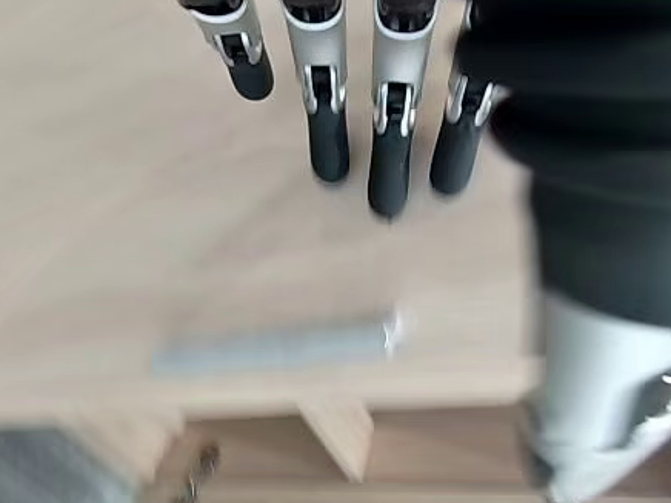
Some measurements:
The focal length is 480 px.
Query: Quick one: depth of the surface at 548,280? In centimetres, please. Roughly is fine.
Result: Close to 7 cm.
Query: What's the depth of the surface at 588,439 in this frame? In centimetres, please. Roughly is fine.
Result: 10 cm.
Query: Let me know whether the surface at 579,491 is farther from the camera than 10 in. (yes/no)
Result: no
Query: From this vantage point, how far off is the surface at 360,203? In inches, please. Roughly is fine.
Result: Close to 7 in.
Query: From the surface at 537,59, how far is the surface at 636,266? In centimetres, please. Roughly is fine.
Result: Somewhere around 3 cm.
